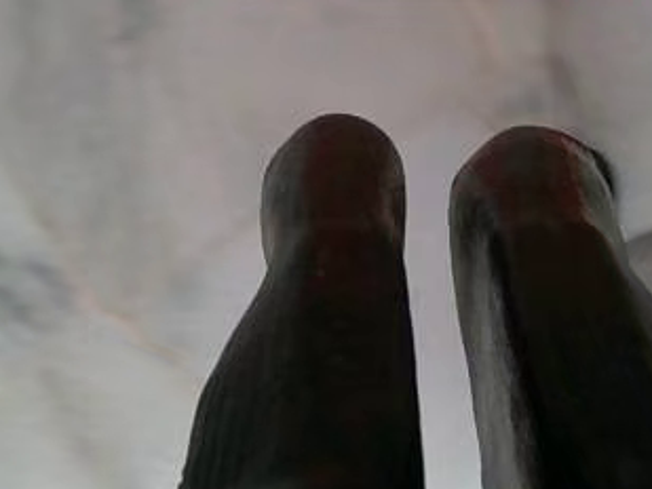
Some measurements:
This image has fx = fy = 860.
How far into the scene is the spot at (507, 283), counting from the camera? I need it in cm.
Depth: 7.1 cm.
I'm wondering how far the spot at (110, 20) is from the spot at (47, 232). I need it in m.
That's roughly 0.172 m.
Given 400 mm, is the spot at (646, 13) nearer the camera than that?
No.
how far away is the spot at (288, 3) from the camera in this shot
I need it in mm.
It's 632 mm away.
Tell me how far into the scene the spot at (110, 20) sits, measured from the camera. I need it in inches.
Its depth is about 25.5 in.
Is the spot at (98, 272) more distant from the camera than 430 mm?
Yes.
